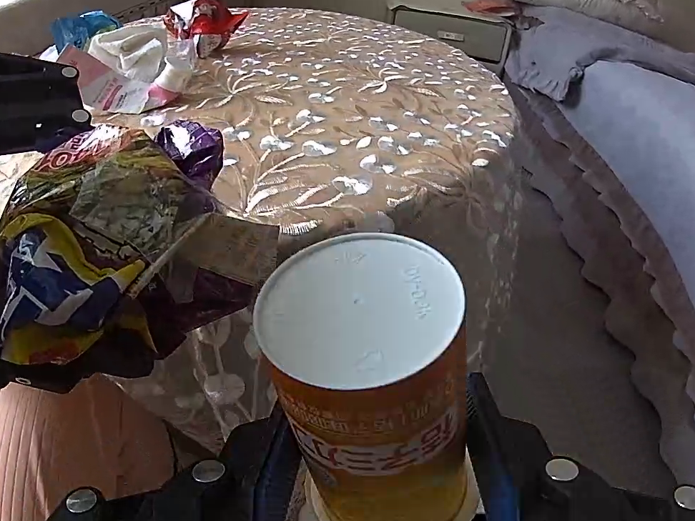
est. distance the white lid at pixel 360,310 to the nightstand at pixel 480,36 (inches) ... 69
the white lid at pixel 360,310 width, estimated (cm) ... 4
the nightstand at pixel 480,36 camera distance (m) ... 1.50
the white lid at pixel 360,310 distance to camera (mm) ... 72
